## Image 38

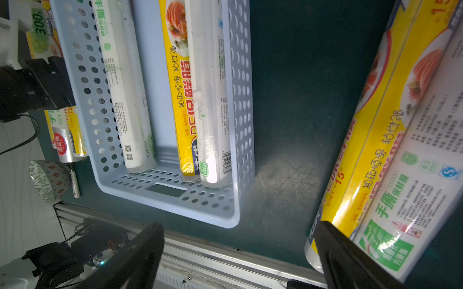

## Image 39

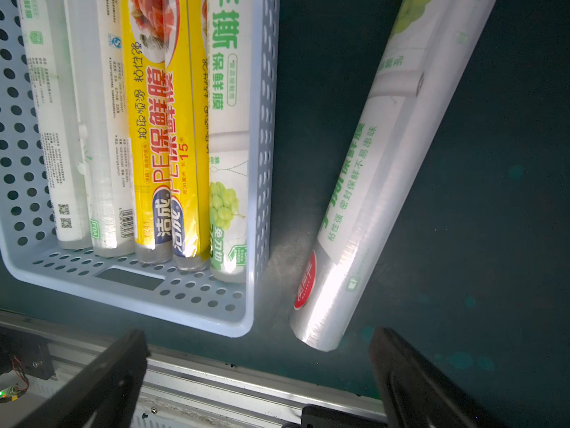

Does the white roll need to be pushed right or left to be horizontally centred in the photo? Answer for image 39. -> Left
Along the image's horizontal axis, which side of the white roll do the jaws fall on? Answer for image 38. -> Right
